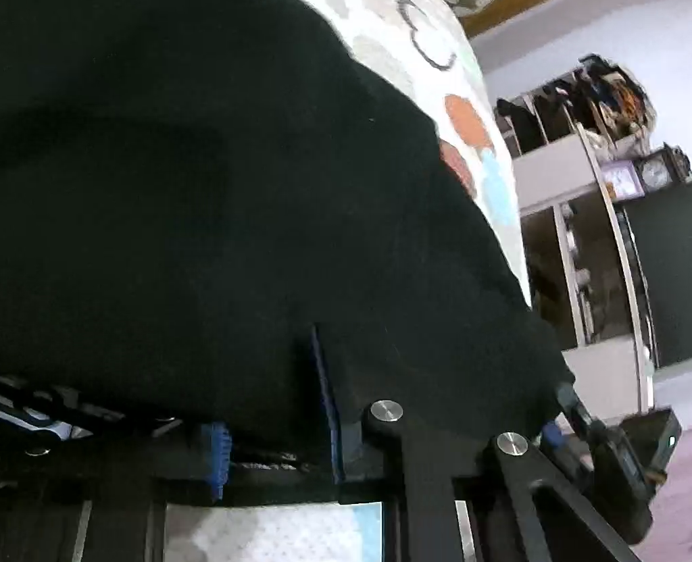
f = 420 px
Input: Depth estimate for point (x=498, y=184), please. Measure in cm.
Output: 45 cm.
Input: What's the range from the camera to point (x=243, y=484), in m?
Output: 0.12 m.
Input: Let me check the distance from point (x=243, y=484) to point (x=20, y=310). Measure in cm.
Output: 9 cm.
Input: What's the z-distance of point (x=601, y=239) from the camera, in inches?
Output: 67 in.
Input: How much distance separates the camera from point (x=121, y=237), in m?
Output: 0.08 m.
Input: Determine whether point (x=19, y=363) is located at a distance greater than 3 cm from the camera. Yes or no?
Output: Yes.
